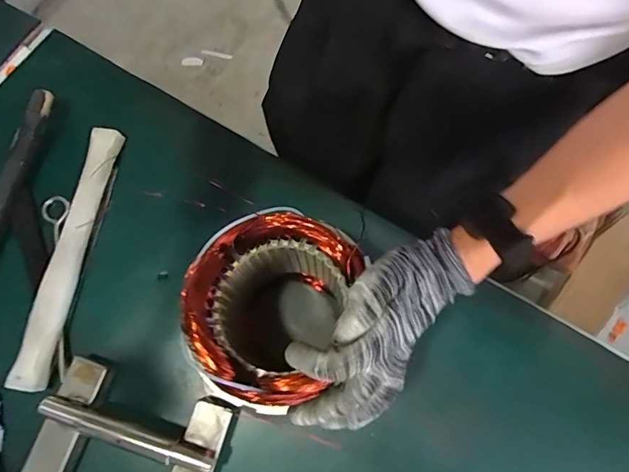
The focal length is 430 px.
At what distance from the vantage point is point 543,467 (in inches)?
17.26

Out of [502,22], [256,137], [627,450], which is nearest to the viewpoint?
[502,22]

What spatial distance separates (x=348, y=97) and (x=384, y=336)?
0.827 feet

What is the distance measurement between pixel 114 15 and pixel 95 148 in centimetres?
115.7

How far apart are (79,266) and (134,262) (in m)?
0.06

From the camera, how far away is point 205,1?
1473mm

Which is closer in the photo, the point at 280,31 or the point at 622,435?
the point at 622,435

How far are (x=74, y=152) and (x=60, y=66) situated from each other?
0.11m

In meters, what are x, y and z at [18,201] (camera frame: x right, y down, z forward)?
(-0.332, -0.038, 0.495)

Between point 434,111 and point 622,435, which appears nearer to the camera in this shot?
point 434,111

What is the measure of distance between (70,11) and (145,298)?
4.225 ft

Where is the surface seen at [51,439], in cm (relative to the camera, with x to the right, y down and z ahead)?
(-26.2, 20.3, 44.1)

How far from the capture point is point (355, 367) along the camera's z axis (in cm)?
28.2

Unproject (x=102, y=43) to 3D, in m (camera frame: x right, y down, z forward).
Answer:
(-0.662, -0.601, 1.372)

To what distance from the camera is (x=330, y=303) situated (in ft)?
1.54

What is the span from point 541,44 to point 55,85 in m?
0.53

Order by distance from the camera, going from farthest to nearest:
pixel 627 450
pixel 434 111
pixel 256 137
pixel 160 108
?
pixel 256 137, pixel 160 108, pixel 627 450, pixel 434 111

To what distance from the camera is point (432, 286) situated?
0.31 meters

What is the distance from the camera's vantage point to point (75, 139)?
52.3 centimetres

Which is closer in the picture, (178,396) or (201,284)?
(201,284)

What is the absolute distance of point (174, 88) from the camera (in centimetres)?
134.5

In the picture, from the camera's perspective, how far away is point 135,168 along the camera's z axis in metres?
0.53

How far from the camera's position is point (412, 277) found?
0.990ft
